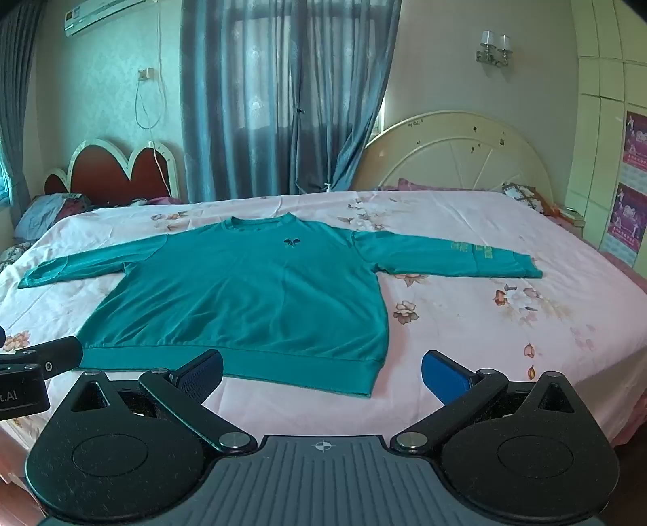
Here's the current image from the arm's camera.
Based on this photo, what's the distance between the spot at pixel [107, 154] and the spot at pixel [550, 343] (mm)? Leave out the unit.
2581
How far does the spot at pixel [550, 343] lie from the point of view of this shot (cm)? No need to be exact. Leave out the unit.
35
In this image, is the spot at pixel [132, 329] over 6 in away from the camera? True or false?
True
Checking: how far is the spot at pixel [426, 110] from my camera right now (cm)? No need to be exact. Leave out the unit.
176
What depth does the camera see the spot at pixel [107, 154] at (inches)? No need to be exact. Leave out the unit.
66
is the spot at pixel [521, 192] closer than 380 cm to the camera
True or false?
True
